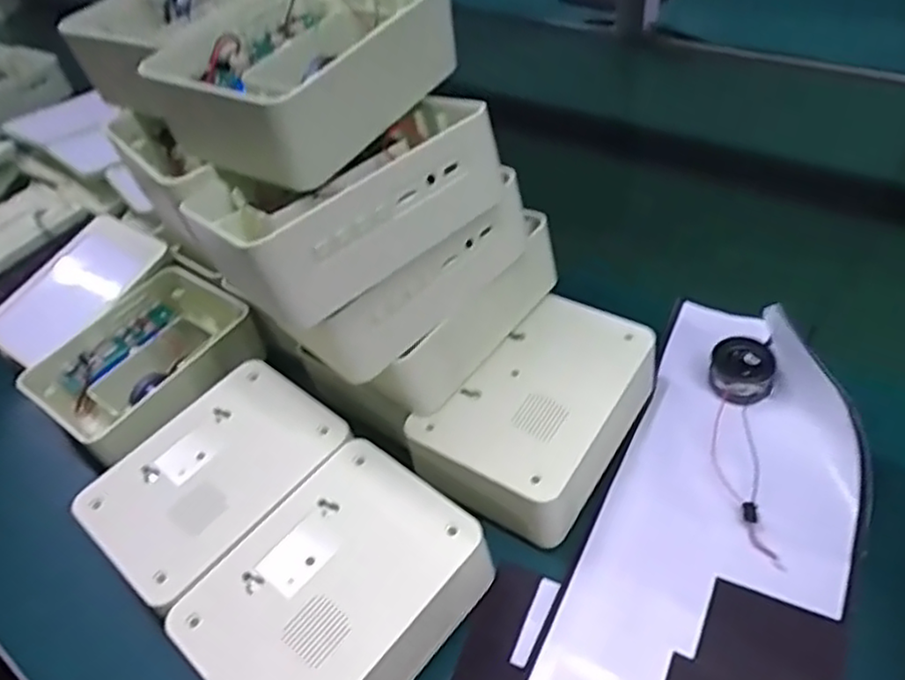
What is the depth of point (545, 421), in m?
0.399
